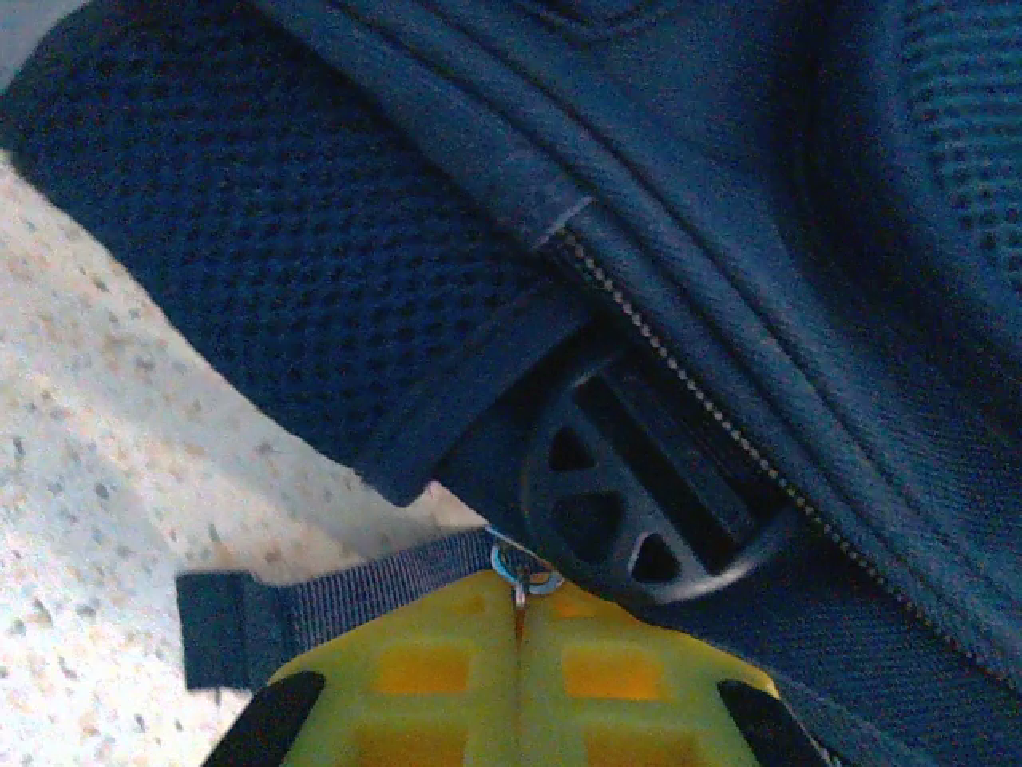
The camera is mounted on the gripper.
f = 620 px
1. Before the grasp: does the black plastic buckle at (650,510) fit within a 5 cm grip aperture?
Yes
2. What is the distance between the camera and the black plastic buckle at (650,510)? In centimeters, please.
6.7 cm
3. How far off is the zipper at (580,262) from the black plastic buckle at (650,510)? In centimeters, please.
2.7 cm
